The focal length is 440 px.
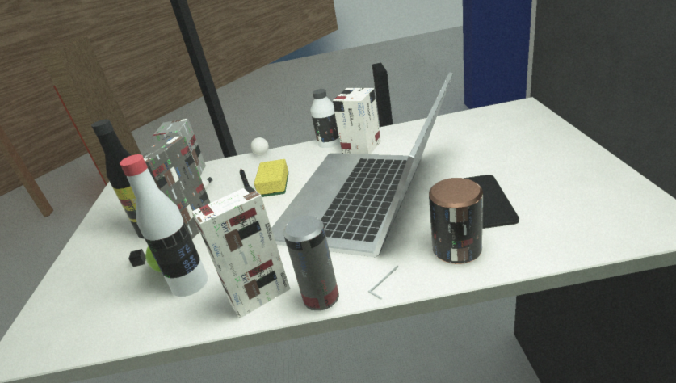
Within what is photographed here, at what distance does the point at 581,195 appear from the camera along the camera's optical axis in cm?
73.9

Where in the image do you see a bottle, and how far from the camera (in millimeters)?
[324, 119], 1010 millimeters

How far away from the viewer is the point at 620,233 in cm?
65.1

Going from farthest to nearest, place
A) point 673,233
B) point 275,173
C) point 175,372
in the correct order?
point 175,372
point 275,173
point 673,233

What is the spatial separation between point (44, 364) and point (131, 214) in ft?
0.937

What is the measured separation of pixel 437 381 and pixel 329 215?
3.192 ft

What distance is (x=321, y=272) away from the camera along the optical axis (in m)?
0.582

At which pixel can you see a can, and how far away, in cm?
(312, 262), 56.8 cm

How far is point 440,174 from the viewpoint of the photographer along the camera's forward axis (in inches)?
34.10

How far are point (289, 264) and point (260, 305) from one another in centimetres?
9.2

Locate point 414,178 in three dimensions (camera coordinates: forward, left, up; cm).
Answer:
(87.0, -15.1, 2.5)

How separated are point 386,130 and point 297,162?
23.4cm

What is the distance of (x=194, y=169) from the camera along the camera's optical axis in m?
0.811

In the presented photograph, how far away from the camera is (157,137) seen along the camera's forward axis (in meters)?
0.958

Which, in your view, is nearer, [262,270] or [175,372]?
[262,270]

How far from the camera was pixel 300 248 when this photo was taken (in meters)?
0.555

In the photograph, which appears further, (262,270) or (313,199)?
(313,199)

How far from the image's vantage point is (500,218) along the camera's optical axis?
712 millimetres

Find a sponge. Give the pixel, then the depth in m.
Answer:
(271, 178), 0.894 m

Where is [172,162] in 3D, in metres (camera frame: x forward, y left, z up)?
(0.761, 0.286, 0.051)
